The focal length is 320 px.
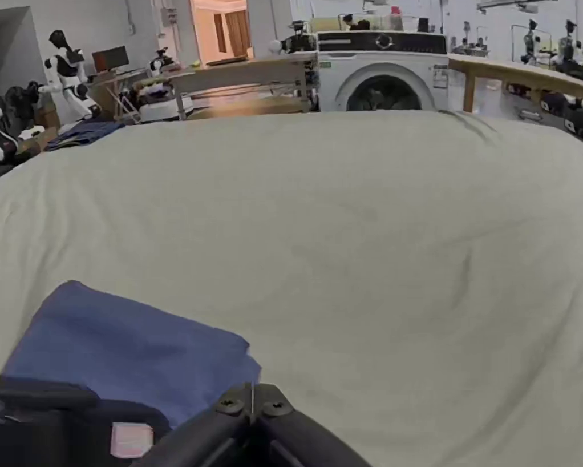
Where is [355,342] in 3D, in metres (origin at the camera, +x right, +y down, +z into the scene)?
(0.055, 0.091, 0.260)

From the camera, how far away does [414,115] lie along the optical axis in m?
0.951

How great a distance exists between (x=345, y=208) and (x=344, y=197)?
0.120 feet

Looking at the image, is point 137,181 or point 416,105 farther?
point 416,105

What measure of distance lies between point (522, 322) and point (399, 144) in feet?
1.681

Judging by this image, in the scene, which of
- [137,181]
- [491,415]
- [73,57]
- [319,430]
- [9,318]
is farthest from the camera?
[73,57]

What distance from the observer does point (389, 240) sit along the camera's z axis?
1.249ft

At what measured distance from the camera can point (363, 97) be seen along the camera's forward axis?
1412 mm

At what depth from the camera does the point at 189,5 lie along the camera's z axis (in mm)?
5265

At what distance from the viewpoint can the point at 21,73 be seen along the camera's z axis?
3.534 meters

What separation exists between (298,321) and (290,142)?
547 millimetres

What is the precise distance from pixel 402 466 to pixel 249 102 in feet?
7.463

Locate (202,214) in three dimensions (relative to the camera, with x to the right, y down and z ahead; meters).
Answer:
(-0.131, -0.029, 0.465)

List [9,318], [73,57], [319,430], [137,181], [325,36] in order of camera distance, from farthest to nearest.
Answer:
[73,57] → [325,36] → [137,181] → [9,318] → [319,430]

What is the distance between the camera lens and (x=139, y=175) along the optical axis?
0.641m

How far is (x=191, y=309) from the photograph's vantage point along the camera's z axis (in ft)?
0.989

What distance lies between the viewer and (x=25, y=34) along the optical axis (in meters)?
3.180

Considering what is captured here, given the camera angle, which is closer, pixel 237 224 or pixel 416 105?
pixel 237 224

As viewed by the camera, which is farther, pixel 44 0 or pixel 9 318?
pixel 44 0

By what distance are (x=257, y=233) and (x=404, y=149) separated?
0.414 meters

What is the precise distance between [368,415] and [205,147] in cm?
71.8

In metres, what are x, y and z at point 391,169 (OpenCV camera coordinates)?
(0.182, -0.115, 0.565)

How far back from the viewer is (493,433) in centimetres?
17.6
